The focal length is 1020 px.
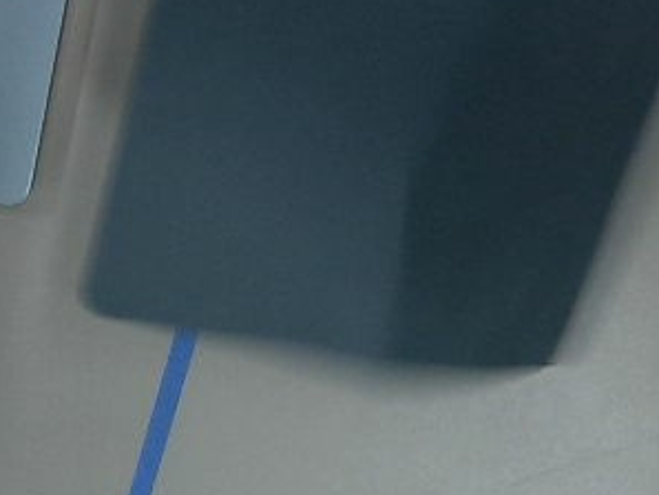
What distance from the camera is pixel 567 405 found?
0.441 m

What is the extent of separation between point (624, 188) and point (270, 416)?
182mm

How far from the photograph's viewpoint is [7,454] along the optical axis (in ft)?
1.592

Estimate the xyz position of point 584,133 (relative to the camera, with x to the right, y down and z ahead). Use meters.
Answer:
(0.098, -0.044, 0.391)

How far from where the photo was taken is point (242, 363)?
1.480ft

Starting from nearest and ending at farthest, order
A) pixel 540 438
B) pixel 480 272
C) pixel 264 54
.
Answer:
1. pixel 264 54
2. pixel 480 272
3. pixel 540 438

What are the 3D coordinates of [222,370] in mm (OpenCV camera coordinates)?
(-47, 53, 454)

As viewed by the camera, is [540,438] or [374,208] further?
[540,438]

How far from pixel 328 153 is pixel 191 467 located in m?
0.166

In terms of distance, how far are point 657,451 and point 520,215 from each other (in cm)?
12.3

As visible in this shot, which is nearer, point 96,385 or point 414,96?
point 414,96

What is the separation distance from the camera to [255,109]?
40.3cm

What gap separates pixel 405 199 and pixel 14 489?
0.781 feet

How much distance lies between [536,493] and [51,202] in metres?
0.245

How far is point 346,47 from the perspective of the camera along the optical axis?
388 mm

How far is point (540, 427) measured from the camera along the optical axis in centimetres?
44.7

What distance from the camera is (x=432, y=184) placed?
0.407 metres

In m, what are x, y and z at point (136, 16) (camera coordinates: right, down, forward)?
(-0.076, -0.091, 0.393)

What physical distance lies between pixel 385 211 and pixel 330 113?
1.82 inches

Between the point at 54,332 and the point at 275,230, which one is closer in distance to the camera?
the point at 275,230

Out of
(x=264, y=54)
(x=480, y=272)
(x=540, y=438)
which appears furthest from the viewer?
(x=540, y=438)

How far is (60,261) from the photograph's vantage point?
0.441m

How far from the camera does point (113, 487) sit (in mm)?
486
